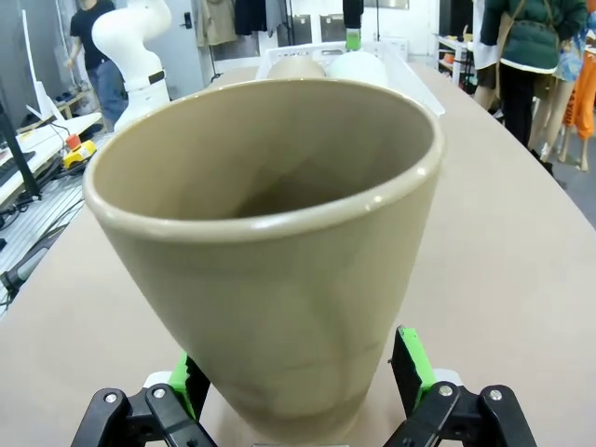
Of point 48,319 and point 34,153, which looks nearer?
point 48,319

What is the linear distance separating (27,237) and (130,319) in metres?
0.592

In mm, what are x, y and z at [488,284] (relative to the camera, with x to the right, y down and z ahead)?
(142, 37, 226)

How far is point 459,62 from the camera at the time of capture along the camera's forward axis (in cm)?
232.7

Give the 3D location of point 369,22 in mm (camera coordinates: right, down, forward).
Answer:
(773, -2389, 3218)

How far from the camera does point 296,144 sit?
0.123m

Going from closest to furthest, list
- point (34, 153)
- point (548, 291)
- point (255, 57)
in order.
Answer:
point (548, 291) → point (34, 153) → point (255, 57)

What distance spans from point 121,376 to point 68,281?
132mm

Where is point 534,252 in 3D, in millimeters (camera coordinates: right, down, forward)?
(204, 15, 246)

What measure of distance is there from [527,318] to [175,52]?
403.2 centimetres

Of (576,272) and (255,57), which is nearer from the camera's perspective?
(576,272)

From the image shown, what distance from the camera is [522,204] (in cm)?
29.9

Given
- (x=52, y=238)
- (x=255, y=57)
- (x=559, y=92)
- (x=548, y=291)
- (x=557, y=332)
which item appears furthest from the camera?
(x=255, y=57)

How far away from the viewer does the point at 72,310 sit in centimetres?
23.4

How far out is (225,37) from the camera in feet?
10.694

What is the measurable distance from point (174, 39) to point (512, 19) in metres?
3.326

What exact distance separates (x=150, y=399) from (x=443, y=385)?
0.294 ft

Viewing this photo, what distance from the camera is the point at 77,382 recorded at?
0.183 meters

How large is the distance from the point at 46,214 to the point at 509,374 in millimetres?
877

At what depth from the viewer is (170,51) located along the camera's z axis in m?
3.230

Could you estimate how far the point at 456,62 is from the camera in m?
2.354

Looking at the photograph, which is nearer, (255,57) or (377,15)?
(377,15)

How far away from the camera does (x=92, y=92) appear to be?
2641 millimetres
